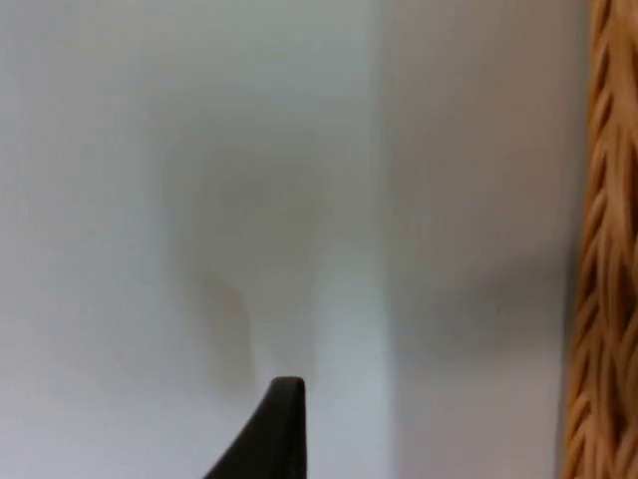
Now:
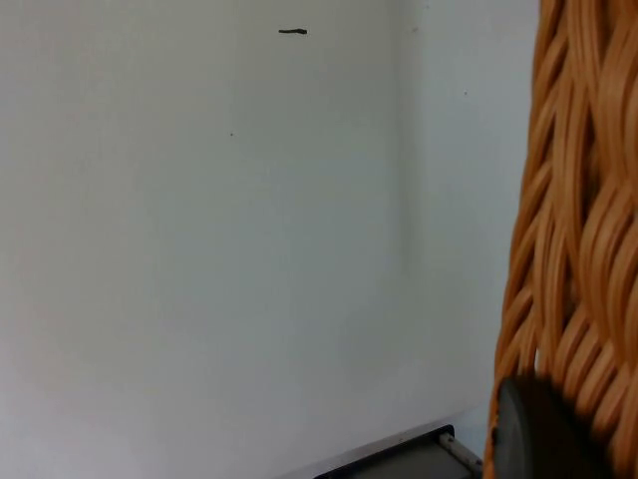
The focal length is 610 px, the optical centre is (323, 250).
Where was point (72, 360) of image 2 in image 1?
out of view
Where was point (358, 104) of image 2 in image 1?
out of view
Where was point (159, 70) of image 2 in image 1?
out of view
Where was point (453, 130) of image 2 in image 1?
out of view
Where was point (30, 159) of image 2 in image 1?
out of view
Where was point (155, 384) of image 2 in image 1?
out of view
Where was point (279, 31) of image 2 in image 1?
out of view
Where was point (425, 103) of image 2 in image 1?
out of view
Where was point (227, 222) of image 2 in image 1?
out of view
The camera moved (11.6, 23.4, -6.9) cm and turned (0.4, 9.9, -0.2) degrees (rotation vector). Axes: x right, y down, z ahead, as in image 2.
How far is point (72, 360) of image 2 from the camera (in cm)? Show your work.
Same point in image 1: out of view, so can't triangulate
Depth by eye: about 29.0 cm
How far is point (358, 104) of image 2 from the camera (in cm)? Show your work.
Same point in image 1: out of view, so can't triangulate
Depth by eye: about 32.0 cm
